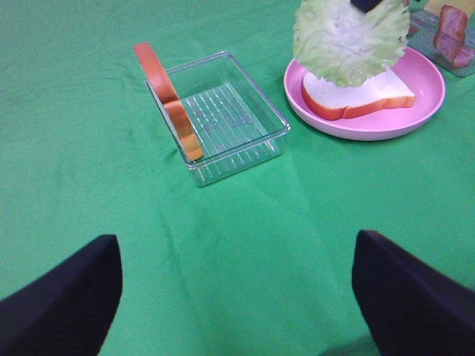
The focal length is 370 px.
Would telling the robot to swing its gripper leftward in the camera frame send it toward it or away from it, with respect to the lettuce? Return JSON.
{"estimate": "away from it"}
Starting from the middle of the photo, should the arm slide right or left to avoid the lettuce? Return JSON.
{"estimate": "left"}
